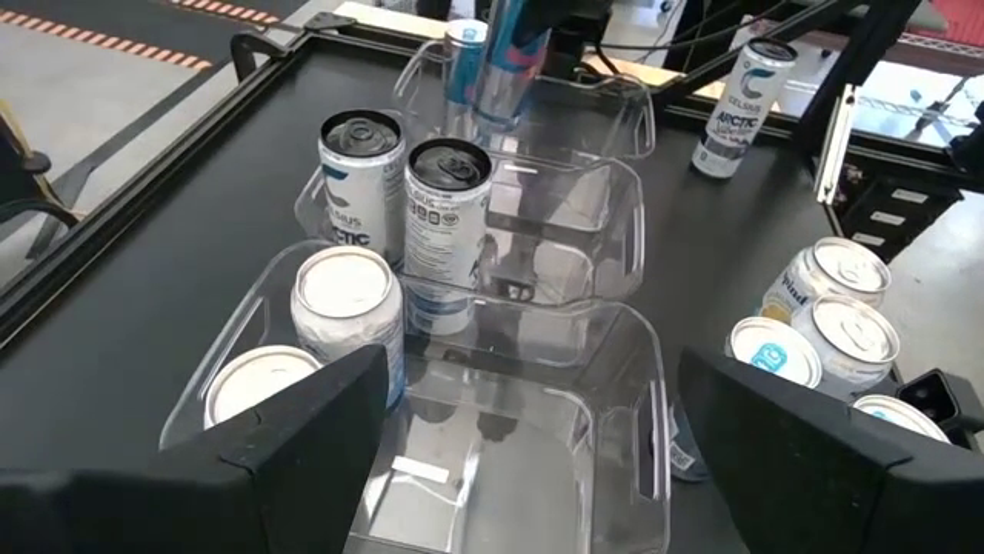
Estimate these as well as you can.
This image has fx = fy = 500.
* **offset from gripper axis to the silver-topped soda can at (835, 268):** Move the gripper 9 inches to the right and 2 inches down.
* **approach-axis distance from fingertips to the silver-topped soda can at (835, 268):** 10 inches.
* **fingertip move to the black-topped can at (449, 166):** Left: 2 inches; up: 1 inch; forward: 9 inches.
